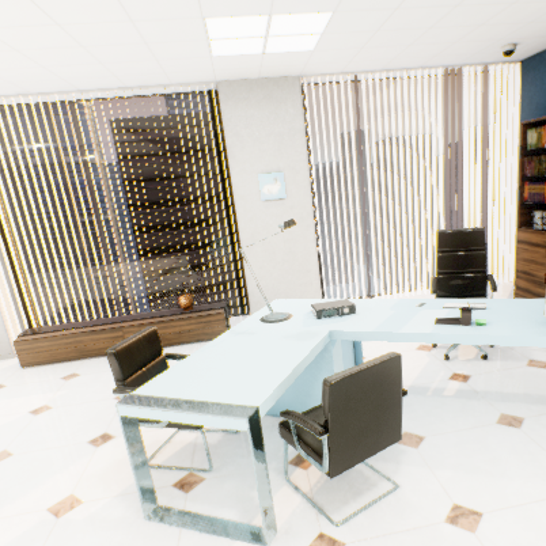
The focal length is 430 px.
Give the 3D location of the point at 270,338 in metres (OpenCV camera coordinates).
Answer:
(0.00, 0.47, 3.03)

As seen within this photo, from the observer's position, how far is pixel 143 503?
2472mm

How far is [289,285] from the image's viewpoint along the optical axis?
5922 mm

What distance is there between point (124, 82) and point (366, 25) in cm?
272

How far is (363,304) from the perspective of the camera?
3.55 metres

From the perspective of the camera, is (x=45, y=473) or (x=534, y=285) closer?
(x=45, y=473)

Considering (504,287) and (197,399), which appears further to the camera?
(504,287)

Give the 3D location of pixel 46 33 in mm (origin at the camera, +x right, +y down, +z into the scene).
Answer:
(-1629, -1734, 3563)

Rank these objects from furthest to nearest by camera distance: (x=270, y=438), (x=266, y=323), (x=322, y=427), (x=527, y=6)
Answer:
1. (x=527, y=6)
2. (x=266, y=323)
3. (x=270, y=438)
4. (x=322, y=427)

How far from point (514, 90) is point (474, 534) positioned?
598 cm

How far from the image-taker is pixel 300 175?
5.68 meters

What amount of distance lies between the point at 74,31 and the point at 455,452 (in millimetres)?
4052

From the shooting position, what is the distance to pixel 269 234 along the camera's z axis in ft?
19.0

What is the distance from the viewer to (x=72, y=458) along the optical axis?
10.7 feet

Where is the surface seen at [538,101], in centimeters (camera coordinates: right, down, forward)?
(334, -213, 531)

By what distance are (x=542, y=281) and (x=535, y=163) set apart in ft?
4.55

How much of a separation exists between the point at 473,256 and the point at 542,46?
2810mm

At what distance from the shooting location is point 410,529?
82.0 inches

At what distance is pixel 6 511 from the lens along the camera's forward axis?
277 cm

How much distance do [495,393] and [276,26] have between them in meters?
3.46

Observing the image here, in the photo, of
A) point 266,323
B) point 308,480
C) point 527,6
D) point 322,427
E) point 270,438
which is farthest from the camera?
point 527,6

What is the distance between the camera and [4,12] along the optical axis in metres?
3.16

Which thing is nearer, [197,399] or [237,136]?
[197,399]
